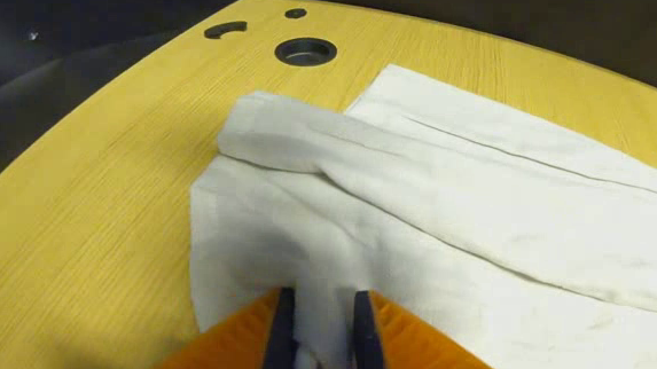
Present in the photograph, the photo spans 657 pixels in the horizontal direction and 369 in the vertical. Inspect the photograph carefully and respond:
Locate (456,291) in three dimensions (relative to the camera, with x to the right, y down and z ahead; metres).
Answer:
(0.057, 0.055, 0.151)

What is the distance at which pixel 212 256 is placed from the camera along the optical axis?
0.554ft

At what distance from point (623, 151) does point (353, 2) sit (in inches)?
12.33

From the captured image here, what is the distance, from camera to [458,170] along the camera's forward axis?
197 millimetres

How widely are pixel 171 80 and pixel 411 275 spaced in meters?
0.249

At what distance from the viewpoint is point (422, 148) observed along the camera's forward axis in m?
0.206

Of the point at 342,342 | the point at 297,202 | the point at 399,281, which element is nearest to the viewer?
the point at 342,342

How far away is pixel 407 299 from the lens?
0.489ft

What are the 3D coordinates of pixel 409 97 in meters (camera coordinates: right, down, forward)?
(0.058, -0.069, 0.248)

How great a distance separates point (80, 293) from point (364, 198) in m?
0.162

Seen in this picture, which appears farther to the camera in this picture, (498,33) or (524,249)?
(498,33)

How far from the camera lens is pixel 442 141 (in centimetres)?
21.7

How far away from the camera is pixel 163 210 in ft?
0.628

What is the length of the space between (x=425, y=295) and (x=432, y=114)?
0.143 meters

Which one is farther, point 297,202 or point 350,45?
point 350,45

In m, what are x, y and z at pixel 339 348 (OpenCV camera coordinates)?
(0.004, 0.072, 0.129)

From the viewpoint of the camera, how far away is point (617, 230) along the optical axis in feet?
0.550

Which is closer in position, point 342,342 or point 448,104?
point 342,342

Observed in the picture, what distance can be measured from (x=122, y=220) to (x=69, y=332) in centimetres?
8.1

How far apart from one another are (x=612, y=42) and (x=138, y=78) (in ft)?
1.505

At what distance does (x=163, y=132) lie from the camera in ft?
0.762

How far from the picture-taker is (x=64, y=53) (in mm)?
358

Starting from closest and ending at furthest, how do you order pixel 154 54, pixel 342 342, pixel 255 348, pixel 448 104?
pixel 255 348
pixel 342 342
pixel 448 104
pixel 154 54
